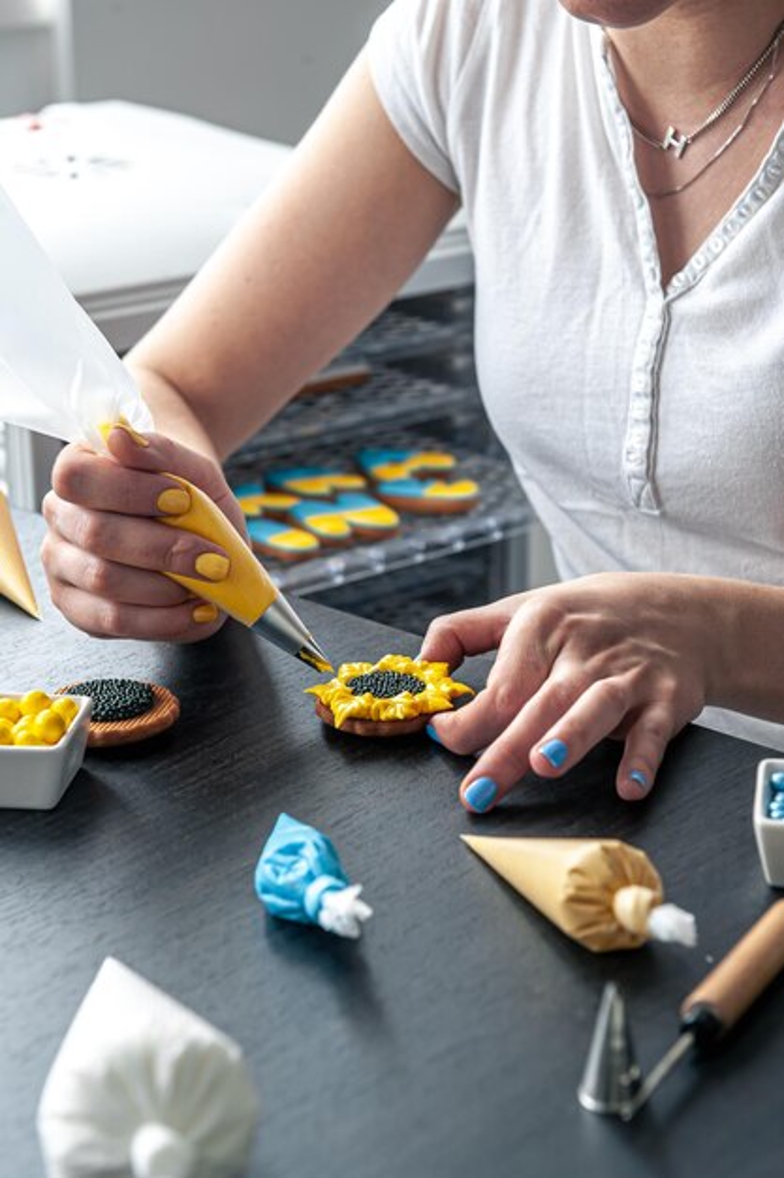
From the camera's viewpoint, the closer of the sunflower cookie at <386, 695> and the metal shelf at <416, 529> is the sunflower cookie.
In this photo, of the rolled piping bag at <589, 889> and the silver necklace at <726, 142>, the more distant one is the silver necklace.
